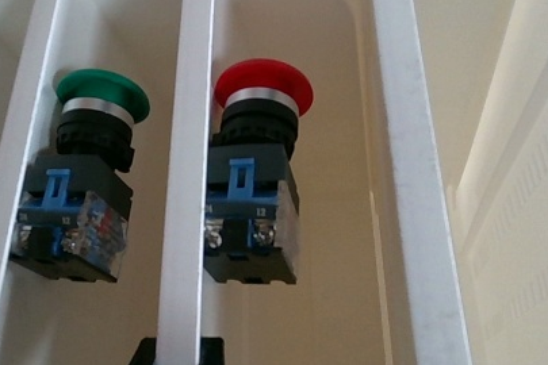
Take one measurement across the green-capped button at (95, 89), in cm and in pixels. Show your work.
True size ≈ 3.5 cm
Endpoints: (60, 80), (150, 103)
Size in pixels = √((150 - 60)² + (103 - 80)²) = 93 px
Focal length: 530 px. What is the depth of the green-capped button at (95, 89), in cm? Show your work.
Depth = focal length × true size / size in pixels = 530 × 3.5 / 93 = 19.9 cm
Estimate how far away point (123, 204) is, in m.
0.195
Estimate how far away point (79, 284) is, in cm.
19.8
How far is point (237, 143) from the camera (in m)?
0.183
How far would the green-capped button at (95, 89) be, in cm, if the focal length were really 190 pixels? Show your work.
Depth = focal length × true size / size in pixels = 190 × 3.5 / 93 = 7.2 cm
